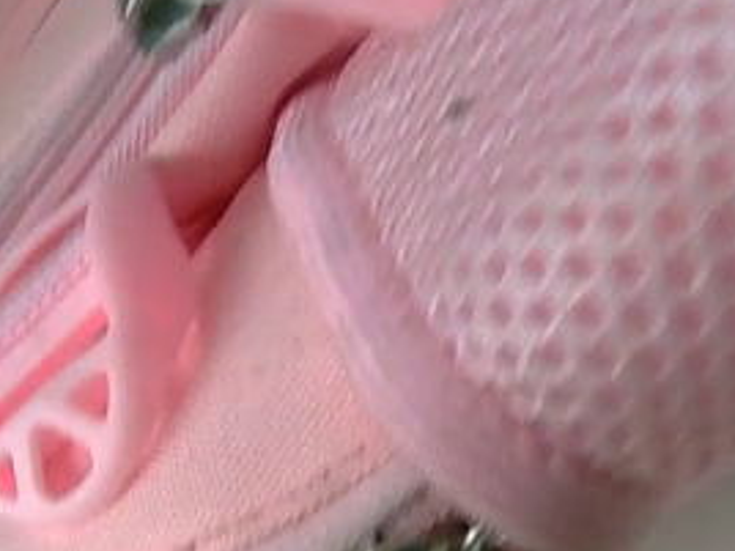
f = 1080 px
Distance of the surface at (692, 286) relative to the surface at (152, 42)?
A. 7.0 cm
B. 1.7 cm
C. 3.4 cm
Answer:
A. 7.0 cm
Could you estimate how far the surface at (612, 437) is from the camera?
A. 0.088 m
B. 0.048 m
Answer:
A. 0.088 m
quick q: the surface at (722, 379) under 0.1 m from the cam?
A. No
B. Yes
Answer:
B. Yes
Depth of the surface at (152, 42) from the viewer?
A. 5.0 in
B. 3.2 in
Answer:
A. 5.0 in
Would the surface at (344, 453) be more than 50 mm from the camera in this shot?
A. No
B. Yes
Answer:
B. Yes
